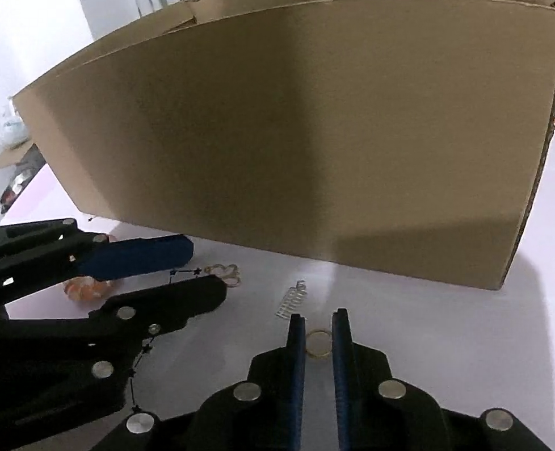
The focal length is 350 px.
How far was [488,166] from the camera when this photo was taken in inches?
3.47

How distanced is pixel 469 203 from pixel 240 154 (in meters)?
0.084

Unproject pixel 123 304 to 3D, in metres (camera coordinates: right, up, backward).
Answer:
(-0.058, -0.028, -0.119)

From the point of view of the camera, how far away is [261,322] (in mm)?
150

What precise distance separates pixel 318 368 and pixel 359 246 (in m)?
0.053

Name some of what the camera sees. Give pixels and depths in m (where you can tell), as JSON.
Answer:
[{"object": "small gold ring", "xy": [318, 342]}, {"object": "large cardboard box", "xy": [320, 120], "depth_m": 0.103}]

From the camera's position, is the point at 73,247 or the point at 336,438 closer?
the point at 336,438

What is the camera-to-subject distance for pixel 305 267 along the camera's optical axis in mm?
164

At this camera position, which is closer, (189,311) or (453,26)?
(453,26)

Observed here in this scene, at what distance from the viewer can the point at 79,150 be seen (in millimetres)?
185

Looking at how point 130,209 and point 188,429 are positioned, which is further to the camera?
point 130,209

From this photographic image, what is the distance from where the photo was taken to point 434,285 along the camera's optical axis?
13.8 centimetres

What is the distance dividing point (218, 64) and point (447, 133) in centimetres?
7.3

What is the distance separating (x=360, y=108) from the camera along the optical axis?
0.095m

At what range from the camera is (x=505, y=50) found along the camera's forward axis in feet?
0.206

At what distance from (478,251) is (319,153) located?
0.226 feet

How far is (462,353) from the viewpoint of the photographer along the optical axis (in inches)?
4.46

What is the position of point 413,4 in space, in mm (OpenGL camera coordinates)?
(30, 52, -65)
